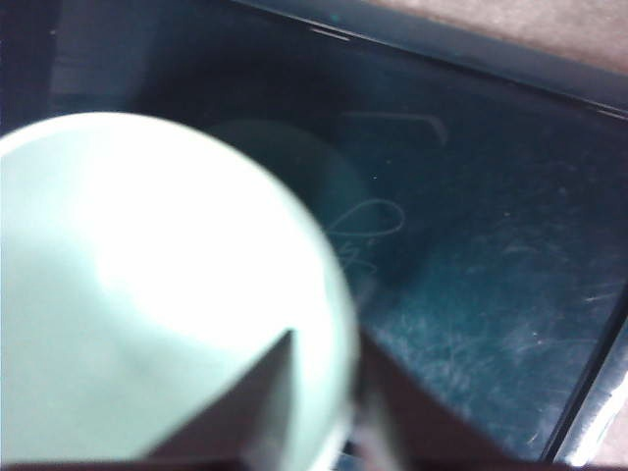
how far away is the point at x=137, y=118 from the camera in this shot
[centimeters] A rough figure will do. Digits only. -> 12
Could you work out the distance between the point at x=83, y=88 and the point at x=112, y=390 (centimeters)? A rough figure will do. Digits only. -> 11
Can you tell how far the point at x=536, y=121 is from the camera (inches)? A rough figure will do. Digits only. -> 5
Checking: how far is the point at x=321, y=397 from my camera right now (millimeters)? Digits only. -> 117
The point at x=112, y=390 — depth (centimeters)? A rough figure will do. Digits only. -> 15
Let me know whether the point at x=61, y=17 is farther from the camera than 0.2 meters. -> no
